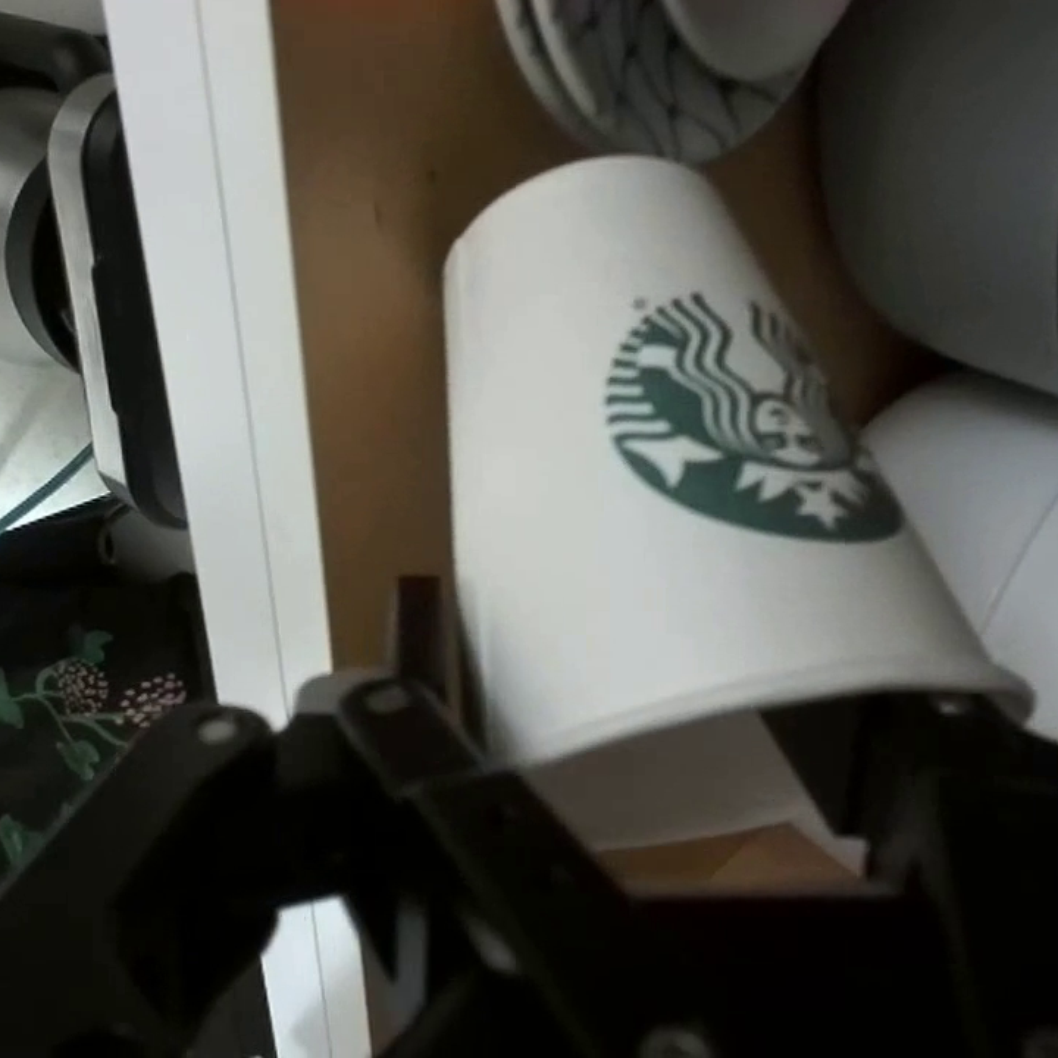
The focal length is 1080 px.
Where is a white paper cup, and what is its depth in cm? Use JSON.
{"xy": [701, 585], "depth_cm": 12.6}
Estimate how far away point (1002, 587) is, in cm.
26.4
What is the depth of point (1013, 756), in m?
0.115
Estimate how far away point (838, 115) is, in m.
0.241
